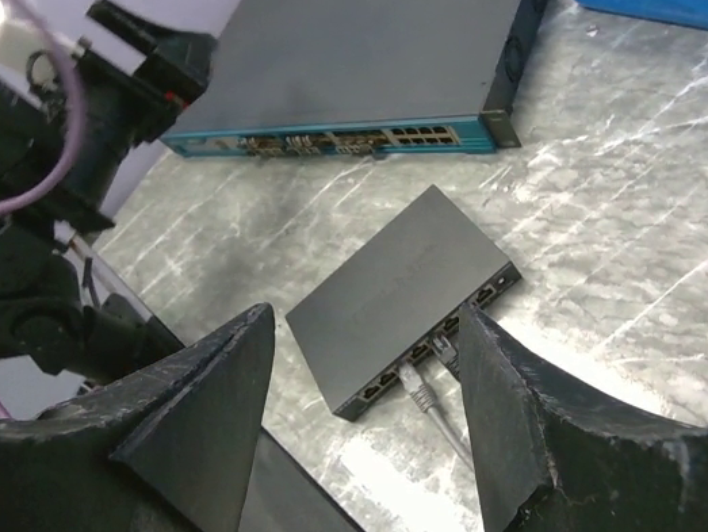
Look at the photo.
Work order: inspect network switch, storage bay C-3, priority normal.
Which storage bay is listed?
The listed storage bay is C-3.

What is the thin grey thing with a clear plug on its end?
A network cable

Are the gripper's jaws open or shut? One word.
Open

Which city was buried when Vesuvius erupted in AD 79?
Pompeii was buried when Vesuvius erupted in AD 79.

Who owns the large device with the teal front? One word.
Unknown

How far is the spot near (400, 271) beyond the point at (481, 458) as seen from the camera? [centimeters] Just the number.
27.3

